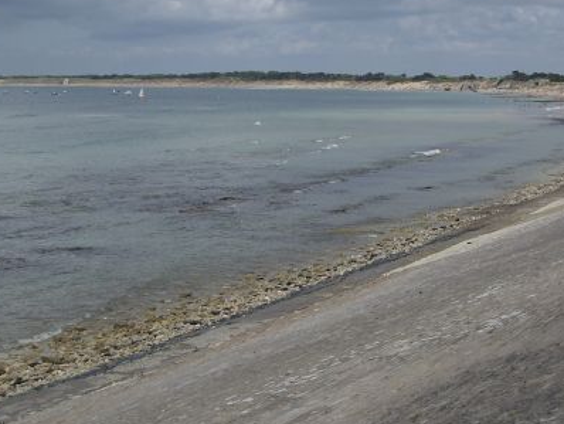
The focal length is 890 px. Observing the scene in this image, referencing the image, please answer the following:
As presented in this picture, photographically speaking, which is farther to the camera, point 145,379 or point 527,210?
point 527,210

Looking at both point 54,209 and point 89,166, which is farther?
point 89,166

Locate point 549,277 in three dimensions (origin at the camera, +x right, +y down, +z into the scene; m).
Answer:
(3.91, 0.96, 12.80)

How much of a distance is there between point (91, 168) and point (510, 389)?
43461mm

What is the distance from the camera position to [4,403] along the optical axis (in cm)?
1338

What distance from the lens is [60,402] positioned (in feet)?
42.4

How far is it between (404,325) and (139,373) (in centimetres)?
435

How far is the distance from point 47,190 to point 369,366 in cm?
3204

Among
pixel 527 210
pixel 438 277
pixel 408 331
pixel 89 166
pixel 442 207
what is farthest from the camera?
pixel 89 166

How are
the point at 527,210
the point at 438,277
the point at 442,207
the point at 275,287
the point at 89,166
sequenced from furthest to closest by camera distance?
the point at 89,166
the point at 442,207
the point at 527,210
the point at 275,287
the point at 438,277

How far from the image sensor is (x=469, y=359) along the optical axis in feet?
29.7

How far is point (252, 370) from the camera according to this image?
37.7ft

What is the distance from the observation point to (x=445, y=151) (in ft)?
187

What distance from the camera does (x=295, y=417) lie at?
8.67 m

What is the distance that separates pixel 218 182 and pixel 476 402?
34171 mm

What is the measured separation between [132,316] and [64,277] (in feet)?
14.8

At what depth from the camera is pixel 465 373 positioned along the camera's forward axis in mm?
8499

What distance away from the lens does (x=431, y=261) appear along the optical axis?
1848 cm

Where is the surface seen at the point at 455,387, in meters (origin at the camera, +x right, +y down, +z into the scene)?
(1.59, 1.61, 8.13)

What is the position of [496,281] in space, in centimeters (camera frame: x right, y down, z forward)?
(333, 108, 1362)

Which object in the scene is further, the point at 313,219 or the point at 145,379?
the point at 313,219

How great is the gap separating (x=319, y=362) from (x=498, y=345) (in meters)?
2.49

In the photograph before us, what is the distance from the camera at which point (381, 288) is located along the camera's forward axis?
16207 millimetres
